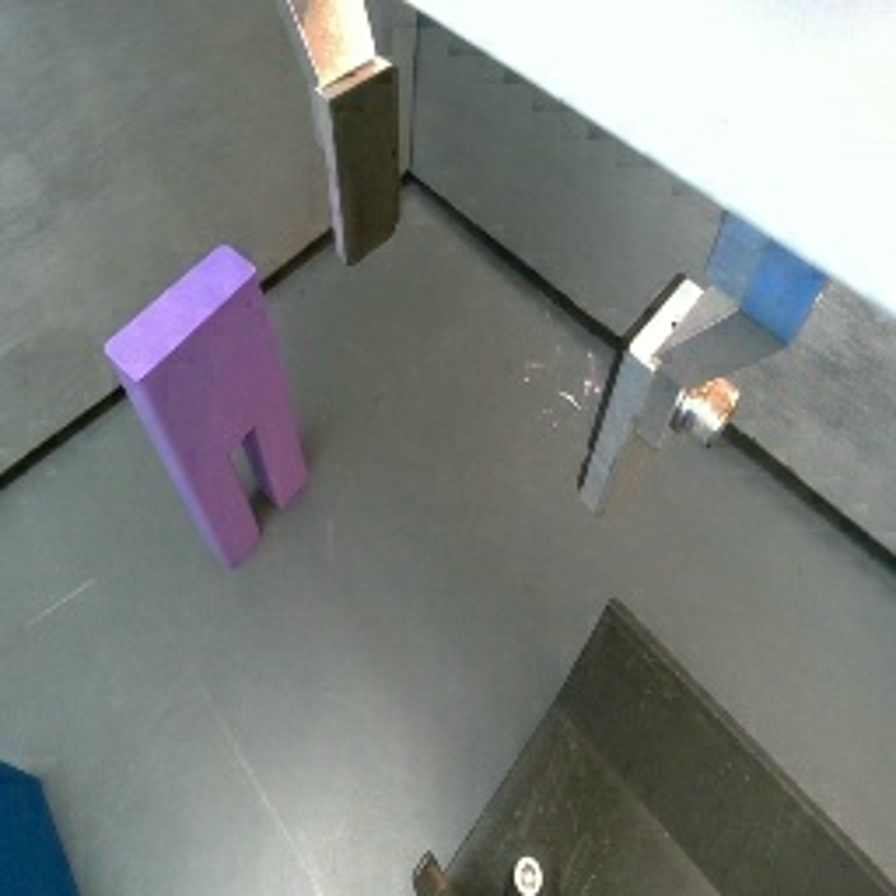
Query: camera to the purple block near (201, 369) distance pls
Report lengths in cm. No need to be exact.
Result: approximately 20 cm
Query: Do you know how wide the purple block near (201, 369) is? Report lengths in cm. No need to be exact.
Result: approximately 6 cm
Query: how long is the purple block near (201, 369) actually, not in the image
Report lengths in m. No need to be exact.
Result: approximately 0.10 m
